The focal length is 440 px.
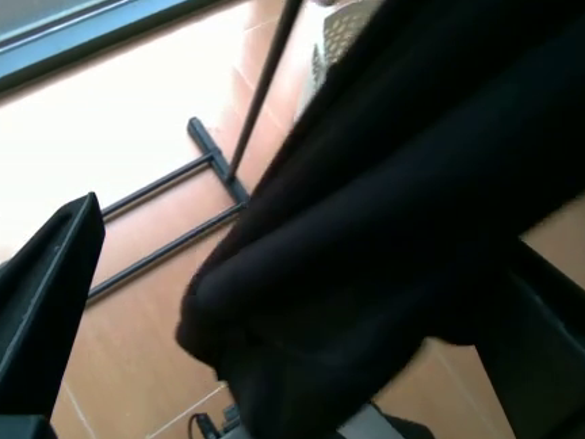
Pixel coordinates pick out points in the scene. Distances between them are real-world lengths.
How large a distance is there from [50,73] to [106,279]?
1.918ft

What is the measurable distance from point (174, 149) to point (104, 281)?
38.6 cm

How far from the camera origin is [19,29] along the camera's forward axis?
105.4 cm

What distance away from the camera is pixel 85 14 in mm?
1138

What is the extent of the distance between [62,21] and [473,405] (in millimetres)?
1454

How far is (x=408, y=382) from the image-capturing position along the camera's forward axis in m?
1.133

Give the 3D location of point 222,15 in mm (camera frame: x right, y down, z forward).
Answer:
(-214, -618, 1324)

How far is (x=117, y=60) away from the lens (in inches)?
46.59

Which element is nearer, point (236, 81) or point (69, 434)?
point (69, 434)

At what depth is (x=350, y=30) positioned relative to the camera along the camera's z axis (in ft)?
3.728

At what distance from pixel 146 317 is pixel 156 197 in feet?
0.998

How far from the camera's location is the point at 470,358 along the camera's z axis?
46.98 inches

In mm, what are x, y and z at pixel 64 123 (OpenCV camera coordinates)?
(-595, -251, 1087)

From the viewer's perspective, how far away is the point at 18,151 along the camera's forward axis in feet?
3.396

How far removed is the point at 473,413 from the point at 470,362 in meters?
0.123

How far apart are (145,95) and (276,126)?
37.3 centimetres

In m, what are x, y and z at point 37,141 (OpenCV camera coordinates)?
(-0.651, -0.200, 1.055)

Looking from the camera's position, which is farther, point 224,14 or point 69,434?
point 224,14

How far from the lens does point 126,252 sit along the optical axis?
1040 millimetres

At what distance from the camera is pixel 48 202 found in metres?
1.020
